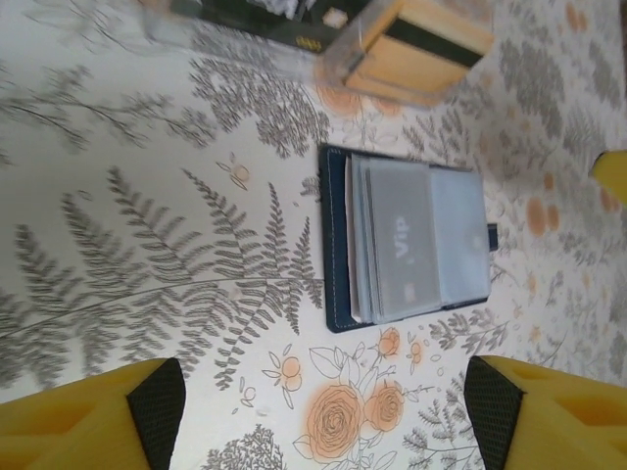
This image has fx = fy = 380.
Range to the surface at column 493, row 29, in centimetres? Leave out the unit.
36
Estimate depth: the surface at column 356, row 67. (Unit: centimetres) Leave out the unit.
22
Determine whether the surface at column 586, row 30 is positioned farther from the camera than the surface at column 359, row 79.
yes
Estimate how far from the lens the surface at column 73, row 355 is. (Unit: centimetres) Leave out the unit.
14
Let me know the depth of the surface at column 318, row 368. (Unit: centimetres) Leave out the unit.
20
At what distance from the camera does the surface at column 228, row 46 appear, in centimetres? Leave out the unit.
19
